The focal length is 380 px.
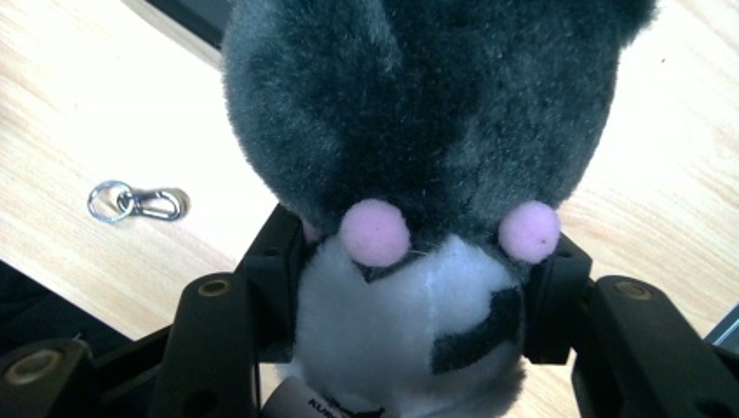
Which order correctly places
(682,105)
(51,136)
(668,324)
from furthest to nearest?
1. (51,136)
2. (682,105)
3. (668,324)

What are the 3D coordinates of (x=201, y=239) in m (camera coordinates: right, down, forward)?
(-0.125, 0.023, 0.282)

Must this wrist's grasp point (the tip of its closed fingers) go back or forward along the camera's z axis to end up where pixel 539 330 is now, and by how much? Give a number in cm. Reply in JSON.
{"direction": "back", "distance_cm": 3.3}

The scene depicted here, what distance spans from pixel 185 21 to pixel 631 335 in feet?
0.962

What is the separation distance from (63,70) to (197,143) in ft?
0.346

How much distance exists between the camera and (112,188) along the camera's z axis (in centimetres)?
27.8

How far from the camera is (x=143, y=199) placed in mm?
278

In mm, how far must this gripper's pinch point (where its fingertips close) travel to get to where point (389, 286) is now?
44

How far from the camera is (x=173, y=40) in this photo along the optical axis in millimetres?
257

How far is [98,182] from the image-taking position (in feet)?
0.910

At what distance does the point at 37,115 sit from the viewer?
270 millimetres

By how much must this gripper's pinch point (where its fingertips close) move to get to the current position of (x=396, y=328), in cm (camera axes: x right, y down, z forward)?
(-0.4, 1.5, -4.3)

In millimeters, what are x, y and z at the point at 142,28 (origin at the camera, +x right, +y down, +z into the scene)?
(-155, -123, 256)

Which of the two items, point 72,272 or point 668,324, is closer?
point 668,324

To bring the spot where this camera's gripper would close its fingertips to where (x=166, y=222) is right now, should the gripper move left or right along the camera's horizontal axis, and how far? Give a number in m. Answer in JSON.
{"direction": "left", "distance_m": 0.159}

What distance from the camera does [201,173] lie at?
273mm

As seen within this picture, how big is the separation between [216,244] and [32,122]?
0.158 metres

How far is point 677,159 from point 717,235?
0.064 metres

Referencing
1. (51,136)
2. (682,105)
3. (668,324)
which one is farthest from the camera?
(51,136)

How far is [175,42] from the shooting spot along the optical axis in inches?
10.12

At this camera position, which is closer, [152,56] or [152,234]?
[152,56]

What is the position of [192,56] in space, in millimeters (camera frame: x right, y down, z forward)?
(-121, -104, 258)

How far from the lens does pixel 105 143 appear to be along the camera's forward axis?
0.272 metres

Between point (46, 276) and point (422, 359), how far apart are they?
344mm

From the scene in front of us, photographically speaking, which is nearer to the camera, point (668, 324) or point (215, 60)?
point (668, 324)

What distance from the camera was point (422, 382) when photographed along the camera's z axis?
7.0cm

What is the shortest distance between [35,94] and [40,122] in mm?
19
